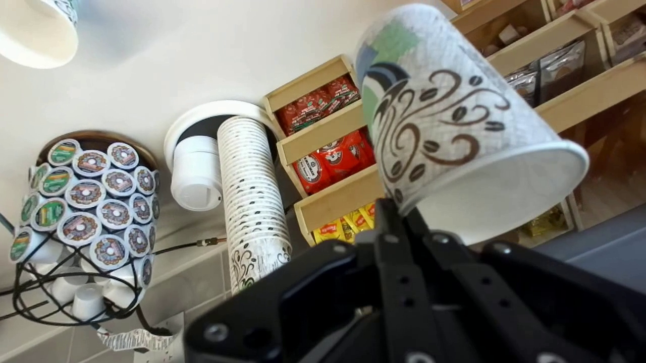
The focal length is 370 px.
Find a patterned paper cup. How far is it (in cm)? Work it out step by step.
Position in the image: (444, 116)
Endpoints: (388, 196), (501, 77)
Size in the image = sqrt((501 - 388)^2 + (196 - 77)^2) = 164 px
True size: about 6.6 cm
Depth = focal length * true size / size in the image = 370 * 6.6 / 164 = 14.9 cm
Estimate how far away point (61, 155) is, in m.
0.581
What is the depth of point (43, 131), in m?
0.608
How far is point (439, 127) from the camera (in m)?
0.139
